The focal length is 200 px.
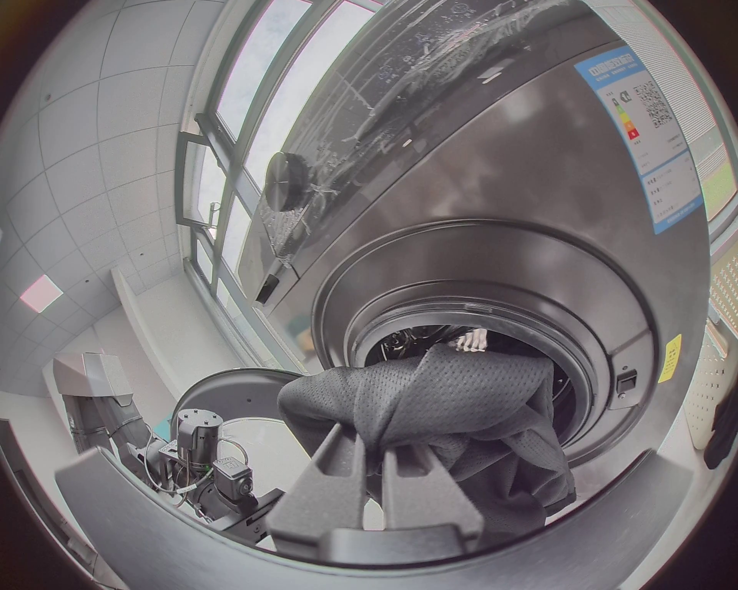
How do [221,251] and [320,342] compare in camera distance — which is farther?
[221,251]

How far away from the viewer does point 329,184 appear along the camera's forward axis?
0.482ft

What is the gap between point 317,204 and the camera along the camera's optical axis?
0.16m

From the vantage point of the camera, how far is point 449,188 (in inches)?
4.41

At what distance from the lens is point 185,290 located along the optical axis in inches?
106.43

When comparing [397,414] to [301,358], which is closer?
[397,414]

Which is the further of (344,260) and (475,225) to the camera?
(344,260)

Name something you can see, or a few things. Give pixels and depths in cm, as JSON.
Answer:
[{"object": "garment", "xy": [453, 399], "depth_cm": 5.8}]

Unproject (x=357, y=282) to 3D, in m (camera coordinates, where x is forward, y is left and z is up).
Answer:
(0.205, 0.013, 0.012)

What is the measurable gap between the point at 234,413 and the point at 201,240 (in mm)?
2965

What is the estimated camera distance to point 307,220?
0.18 metres

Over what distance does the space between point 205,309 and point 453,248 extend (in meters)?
4.00

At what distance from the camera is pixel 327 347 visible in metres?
0.31

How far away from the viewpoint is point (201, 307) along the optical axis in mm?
2824

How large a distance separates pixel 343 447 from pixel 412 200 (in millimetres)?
143

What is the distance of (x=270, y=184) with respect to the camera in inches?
6.87

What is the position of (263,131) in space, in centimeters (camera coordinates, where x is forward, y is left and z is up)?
(106.0, 75.2, 115.5)

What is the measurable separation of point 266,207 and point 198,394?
0.33 meters
